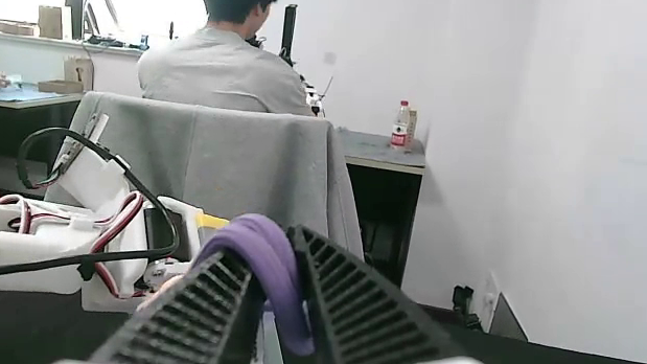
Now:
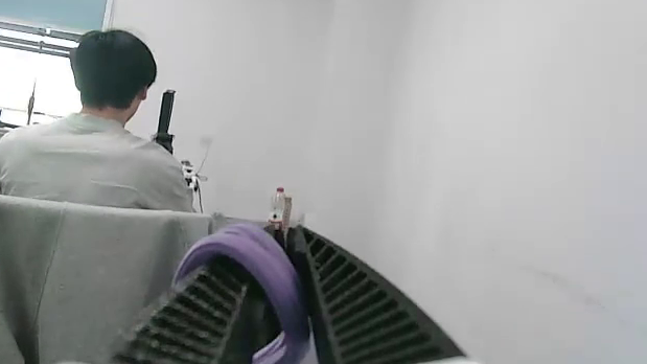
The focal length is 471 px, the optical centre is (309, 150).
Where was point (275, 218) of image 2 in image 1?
[399, 131]
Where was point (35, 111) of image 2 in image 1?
[175, 35]
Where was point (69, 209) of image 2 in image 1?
[200, 111]
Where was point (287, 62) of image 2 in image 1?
out of view
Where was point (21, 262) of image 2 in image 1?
[165, 158]
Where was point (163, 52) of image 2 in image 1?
out of view
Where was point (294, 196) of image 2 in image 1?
[418, 109]
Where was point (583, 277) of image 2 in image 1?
out of view
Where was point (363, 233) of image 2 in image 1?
[494, 147]
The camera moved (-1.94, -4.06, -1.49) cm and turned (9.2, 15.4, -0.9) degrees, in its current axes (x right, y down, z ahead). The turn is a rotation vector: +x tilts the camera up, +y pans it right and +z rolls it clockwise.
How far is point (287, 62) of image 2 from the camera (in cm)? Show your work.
Match in image 1: out of view, so can't triangulate
Estimated depth ~ 212.1 cm
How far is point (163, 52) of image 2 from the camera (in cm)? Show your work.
Match in image 1: out of view, so can't triangulate
Estimated depth ~ 212.4 cm
